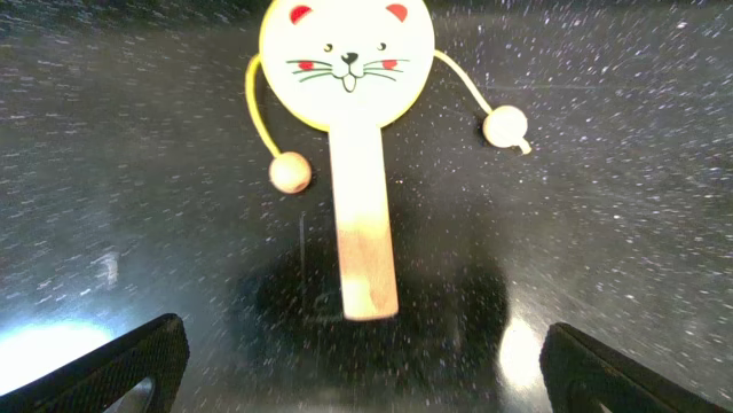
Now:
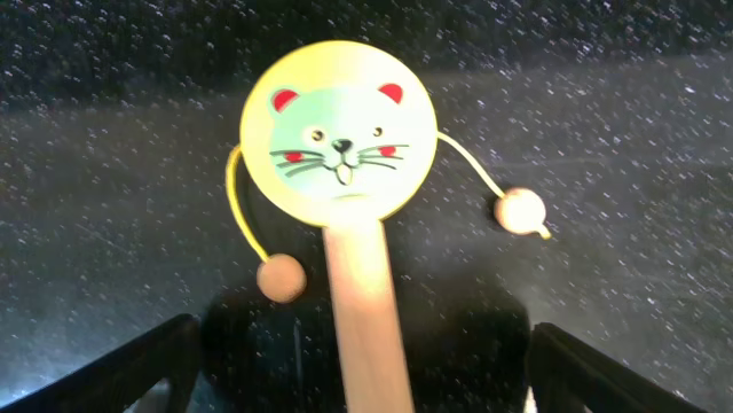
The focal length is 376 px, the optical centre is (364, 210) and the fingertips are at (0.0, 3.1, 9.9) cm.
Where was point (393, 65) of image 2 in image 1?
out of view
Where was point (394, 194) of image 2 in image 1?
[393, 104]
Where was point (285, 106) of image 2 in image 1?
[300, 19]
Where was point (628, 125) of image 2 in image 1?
[617, 57]
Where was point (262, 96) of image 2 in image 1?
[280, 10]
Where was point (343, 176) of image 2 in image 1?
[348, 84]
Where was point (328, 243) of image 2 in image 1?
[331, 145]
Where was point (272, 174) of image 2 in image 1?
[287, 81]
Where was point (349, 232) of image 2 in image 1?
[351, 132]
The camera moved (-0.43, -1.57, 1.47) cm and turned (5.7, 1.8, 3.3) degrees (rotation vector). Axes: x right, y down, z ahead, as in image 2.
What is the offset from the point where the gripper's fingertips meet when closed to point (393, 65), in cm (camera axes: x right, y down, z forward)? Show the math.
Match in image 1: out of view, so can't triangulate
Depth by eye ≈ 9.2 cm
Right of the camera = (x − centre x) × depth ÷ focal length = (393 − 364) × 9.2 ÷ 376 = 0.7 cm
Down from the camera = (y − centre y) × depth ÷ focal length = (65 − 210) × 9.2 ÷ 376 = -3.5 cm
From the fingertips = (right, down, depth) − fingertips = (0.7, -3.5, 9.2) − (0.0, 3.1, 9.9) = (0.7, -6.6, -0.7) cm
Between the fingers? no
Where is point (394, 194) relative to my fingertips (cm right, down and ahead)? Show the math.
Match in image 1: (393, 104)
Lens distortion: small
Corrected for the turn = (393, 104) rotated by (-5.7, -1.8, -3.3) degrees = (376, 142)
Disparity in y = 142 − 194 = -52 px
Pixels from centre = 142 − 210 = -68 px
Depth = (focal length × move down − pixels from centre × move ahead) ÷ disparity = (376 × (-1.57) − (-68) × 1.47) ÷ (-52) = (-590.32 − (-99.96)) ÷ (-52) = -490.36 ÷ (-52) = 9.4 cm
Right of the camera = (x − centre x) × depth ÷ focal length = (394 − 364) × 9.4 ÷ 376 = 0.8 cm
Down from the camera = (y − centre y) × depth ÷ focal length = (194 − 210) × 9.4 ÷ 376 = -0.4 cm
From the fingertips = (right, down, depth) − fingertips = (0.8, -0.4, 9.4) − (0.0, 3.1, 9.9) = (0.8, -3.5, -0.5) cm
Between the fingers? no
